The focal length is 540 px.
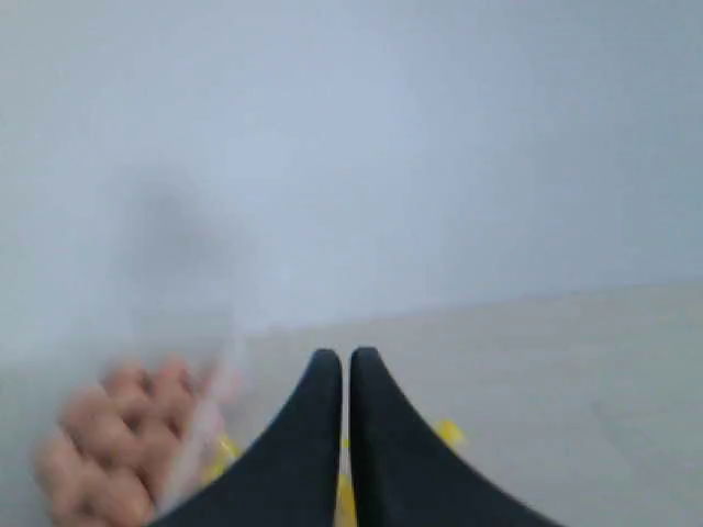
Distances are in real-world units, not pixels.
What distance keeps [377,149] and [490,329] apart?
0.249 metres

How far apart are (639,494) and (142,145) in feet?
2.034

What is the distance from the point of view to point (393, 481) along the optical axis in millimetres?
70

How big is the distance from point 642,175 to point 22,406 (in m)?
0.762

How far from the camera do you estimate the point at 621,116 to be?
0.617 meters

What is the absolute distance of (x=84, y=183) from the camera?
0.700 m

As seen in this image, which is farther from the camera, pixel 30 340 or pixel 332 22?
pixel 30 340

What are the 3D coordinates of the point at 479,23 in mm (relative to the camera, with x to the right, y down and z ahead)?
(142, -238, 595)

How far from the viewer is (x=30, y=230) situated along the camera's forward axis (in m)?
0.730

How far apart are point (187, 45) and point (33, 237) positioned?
0.340 metres

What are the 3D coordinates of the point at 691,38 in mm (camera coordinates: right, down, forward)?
(365, -216, 583)

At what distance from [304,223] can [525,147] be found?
28.3cm

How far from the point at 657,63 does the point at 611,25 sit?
0.219ft

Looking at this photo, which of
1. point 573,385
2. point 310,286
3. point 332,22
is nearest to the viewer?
point 573,385

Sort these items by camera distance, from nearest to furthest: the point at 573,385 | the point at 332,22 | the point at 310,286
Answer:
the point at 573,385 < the point at 332,22 < the point at 310,286

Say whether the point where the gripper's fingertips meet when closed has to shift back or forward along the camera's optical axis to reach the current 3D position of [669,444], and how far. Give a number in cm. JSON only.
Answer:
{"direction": "forward", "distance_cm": 29.2}

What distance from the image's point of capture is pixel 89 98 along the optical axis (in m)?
0.661

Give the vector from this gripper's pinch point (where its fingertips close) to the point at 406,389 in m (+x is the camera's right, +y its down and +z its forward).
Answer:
(0.057, 0.114, 0.413)

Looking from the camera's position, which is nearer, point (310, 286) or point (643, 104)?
point (643, 104)

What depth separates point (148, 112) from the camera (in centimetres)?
66.1

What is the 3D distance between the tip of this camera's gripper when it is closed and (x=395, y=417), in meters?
0.034

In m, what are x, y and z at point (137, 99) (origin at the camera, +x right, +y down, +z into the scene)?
(-0.255, -0.171, 0.656)

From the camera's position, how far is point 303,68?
627 mm

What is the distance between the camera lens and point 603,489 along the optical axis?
0.383 meters

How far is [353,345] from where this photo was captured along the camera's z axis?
2.070ft

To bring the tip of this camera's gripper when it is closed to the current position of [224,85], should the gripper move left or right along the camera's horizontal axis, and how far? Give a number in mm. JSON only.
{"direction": "left", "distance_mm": 147}

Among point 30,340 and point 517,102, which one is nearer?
point 517,102
